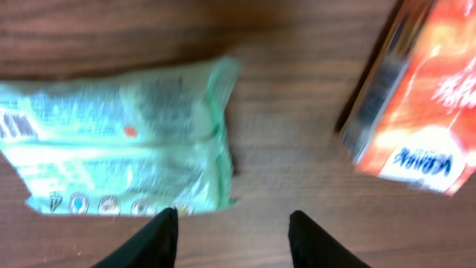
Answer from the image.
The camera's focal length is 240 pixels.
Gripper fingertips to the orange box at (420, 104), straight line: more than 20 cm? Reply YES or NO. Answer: NO.
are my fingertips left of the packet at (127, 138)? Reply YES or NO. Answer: NO.
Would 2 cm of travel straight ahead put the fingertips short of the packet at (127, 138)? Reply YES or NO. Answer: YES.
